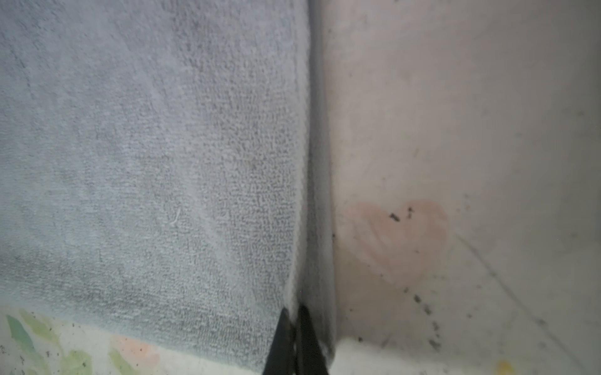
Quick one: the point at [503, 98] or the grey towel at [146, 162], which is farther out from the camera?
the grey towel at [146, 162]
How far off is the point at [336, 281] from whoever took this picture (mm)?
90 millimeters
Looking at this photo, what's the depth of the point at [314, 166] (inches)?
3.2 inches
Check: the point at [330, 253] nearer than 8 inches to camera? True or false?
true
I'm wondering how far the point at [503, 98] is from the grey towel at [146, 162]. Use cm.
13.9 centimeters
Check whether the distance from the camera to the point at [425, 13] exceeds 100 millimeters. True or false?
false
